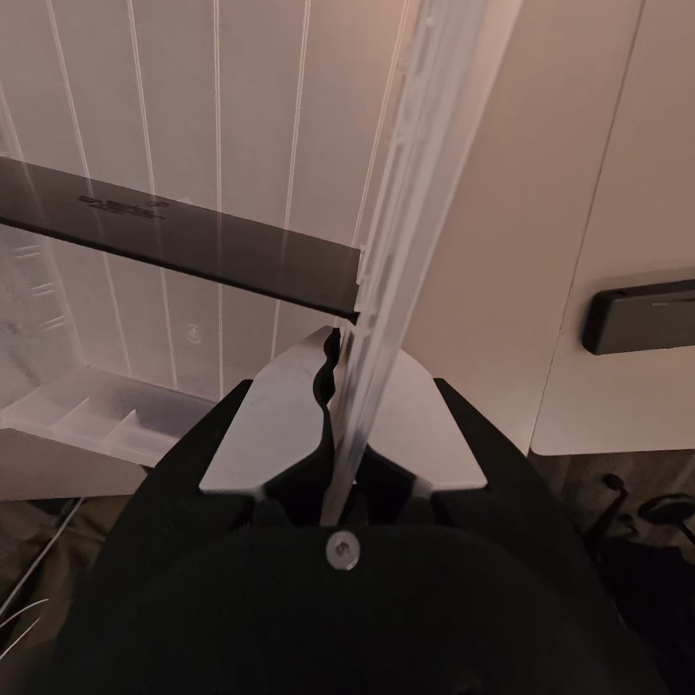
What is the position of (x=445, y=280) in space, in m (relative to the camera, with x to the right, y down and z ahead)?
(0.078, -0.054, 0.233)

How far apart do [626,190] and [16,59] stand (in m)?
0.373

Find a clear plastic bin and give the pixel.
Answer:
(263, 113)

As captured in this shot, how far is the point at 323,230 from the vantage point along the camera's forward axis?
0.217 m

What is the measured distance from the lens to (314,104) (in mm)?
179

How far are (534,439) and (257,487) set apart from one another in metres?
0.379

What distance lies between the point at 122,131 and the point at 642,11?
0.986 ft

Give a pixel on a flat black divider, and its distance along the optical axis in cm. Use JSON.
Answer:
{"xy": [210, 240], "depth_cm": 12.7}

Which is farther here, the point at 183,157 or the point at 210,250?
the point at 183,157

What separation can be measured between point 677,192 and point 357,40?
23.7 cm

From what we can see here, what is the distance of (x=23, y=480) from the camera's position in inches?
16.11

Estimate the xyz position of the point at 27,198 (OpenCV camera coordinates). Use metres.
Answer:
(-0.136, -0.063, 0.124)

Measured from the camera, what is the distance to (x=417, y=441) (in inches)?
2.93

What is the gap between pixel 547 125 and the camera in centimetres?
18.0

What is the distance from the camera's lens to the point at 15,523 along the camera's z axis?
48.1 cm

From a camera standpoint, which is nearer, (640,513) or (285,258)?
(285,258)

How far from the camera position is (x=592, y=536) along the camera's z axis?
139.1 centimetres

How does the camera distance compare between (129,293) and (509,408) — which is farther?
(509,408)

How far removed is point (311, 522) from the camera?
0.105m
